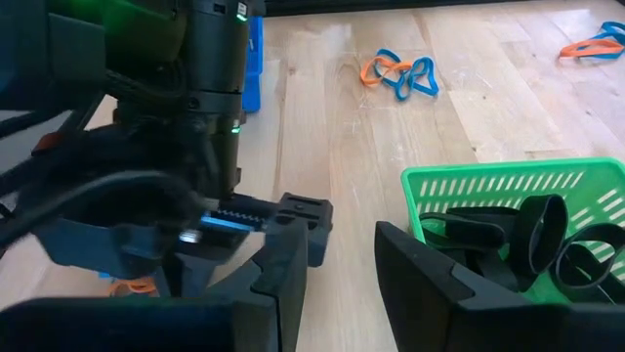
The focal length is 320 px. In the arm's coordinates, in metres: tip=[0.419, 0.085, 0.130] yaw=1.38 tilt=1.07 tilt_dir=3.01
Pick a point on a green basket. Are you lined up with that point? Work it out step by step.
Green basket: at (587, 180)
Going straight down, the gripper lands at: (353, 335)
Offset right in the picture: about 0.176 m
Offset up in the picture: about 0.088 m
Picture right, in the arm's axes = (cos(yaw), sin(yaw)) = (cos(1.38), sin(1.38)) = (0.190, 0.982)
Picture up, in the arm's axes = (-sin(yaw), cos(yaw)) = (-0.982, 0.190)
Move = offset right * picture right + offset up * picture up = 0.176 * (0.190, 0.982) + 0.088 * (-0.982, 0.190) = (-0.053, 0.190) m
Target = tip + move = (0.419, 0.085) + (-0.053, 0.190) = (0.366, 0.275) m
Length of the move = sqrt((-0.053)^2 + 0.190^2) = 0.197 m
Lined up (within 0.02 m)? 0.197 >= 0.02, so no
